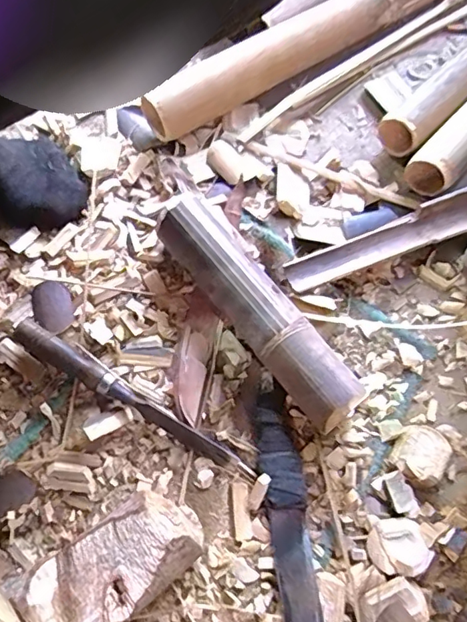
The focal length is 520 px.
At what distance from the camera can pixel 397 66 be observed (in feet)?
2.231

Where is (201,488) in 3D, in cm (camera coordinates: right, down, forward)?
(-2.9, 16.1, 46.7)

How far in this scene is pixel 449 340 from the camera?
53.4cm

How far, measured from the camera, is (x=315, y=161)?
62.6 centimetres

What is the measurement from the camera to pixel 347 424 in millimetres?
494

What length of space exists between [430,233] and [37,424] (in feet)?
1.445

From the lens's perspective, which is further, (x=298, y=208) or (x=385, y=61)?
(x=385, y=61)

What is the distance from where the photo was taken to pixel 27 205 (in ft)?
1.859

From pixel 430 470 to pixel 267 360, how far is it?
0.176 m

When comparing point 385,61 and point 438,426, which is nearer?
point 438,426

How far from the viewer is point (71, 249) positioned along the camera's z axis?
56.1cm

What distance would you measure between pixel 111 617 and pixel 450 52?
0.737 m

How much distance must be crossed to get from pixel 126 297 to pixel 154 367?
82 mm

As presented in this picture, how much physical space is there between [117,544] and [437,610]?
0.893 feet

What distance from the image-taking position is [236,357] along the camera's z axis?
0.518 metres

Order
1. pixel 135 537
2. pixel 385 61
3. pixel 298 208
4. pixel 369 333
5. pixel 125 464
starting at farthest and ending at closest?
1. pixel 385 61
2. pixel 298 208
3. pixel 369 333
4. pixel 125 464
5. pixel 135 537

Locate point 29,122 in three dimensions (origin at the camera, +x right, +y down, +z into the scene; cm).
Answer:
(-24.3, -22.5, 63.1)

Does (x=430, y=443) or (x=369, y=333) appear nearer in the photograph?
(x=430, y=443)

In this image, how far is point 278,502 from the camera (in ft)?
1.479

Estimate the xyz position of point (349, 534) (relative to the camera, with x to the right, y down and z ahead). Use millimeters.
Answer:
(103, 199, 460)

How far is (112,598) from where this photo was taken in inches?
15.13

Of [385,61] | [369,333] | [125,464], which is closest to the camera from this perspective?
[125,464]

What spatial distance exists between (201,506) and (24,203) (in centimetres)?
36.7
